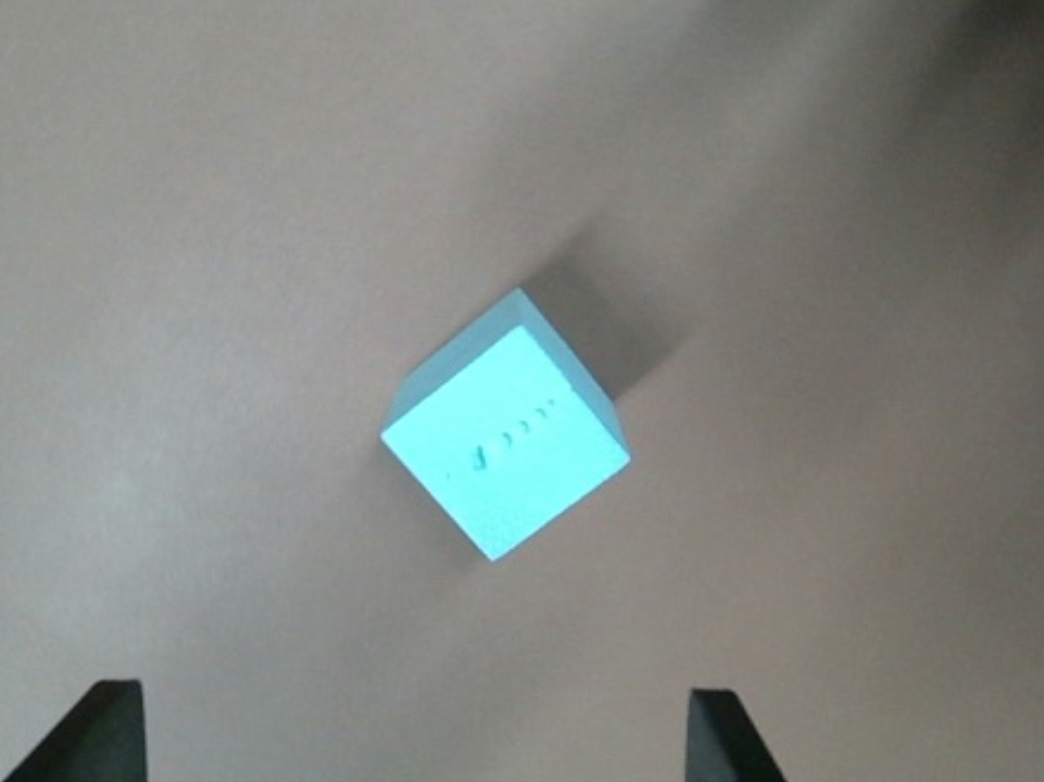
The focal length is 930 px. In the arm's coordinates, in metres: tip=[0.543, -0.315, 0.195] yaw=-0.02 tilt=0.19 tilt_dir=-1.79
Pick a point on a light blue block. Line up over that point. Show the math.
Light blue block: at (505, 426)
Spot straight below the gripper: (459, 460)
Gap right in the image ≈ 0.015 m
Gap up in the image ≈ 0.011 m
Image right, in the arm's axes = (cos(yaw), sin(yaw)) = (cos(-0.02), sin(-0.02)) = (1.000, -0.020)
Image up, in the arm's axes = (-sin(yaw), cos(yaw)) = (0.020, 1.000)
Move = gap right × image right + gap up × image up = 0.015 × (1.000, -0.020) + 0.011 × (0.020, 1.000) = (0.015, 0.011) m
New position = tip + move = (0.543, -0.315) + (0.015, 0.011) = (0.558, -0.304) m
Length of the move = √(0.015² + 0.011²) = 0.019 m
Lined up before the move (within 0.02 m)? 0.019 < 0.02, so yes
